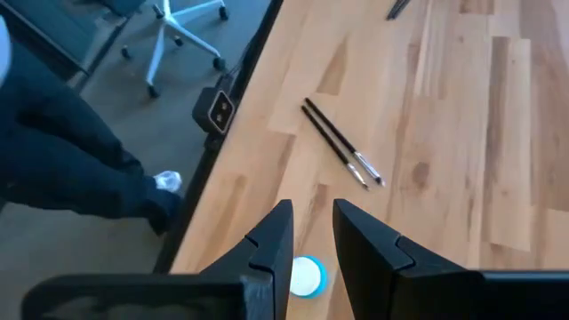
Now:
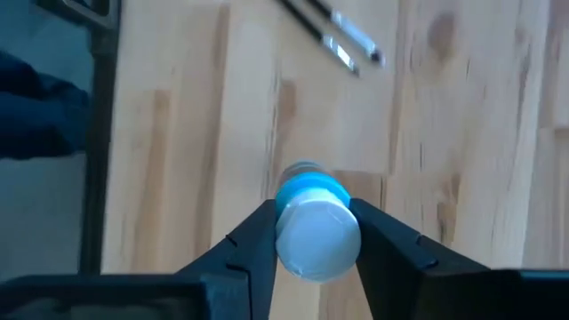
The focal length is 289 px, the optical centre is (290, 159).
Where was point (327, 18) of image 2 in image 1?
[352, 153]
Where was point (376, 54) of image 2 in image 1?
[379, 178]
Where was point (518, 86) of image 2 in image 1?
[467, 213]
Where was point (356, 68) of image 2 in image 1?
[367, 184]
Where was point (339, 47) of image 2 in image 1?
[356, 171]
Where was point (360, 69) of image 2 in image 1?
[369, 186]
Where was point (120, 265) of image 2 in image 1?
hidden
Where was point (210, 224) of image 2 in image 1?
hidden
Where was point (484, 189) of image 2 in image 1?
hidden
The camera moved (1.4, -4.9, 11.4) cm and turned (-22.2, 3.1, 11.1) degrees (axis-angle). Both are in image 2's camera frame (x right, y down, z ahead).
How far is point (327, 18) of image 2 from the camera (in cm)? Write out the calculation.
Match in image 1: (352, 153)
Lens distortion: small
With the camera's turn undone = (352, 153) rotated by (22.2, -3.1, -11.1) degrees = (327, 23)
Shift in y = 23 - 18 = 5 px, too small to triangulate
Depth: about 20.9 cm
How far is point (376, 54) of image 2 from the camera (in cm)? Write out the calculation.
Match in image 1: (379, 178)
Lens distortion: small
With the camera's turn undone = (379, 178) rotated by (22.2, -3.1, -11.1) degrees = (358, 47)
Shift in x = 358 - 376 = -18 px
Pixels from centre = 358 - 290 = 68 px
Depth = (focal length * move right - pixels from centre * move ahead) / shift = (289 * 1.4 - 68 * 11.4) / (-18) = (404.6 - 775.2) / (-18) = -370.6 / (-18) = 20.6 cm
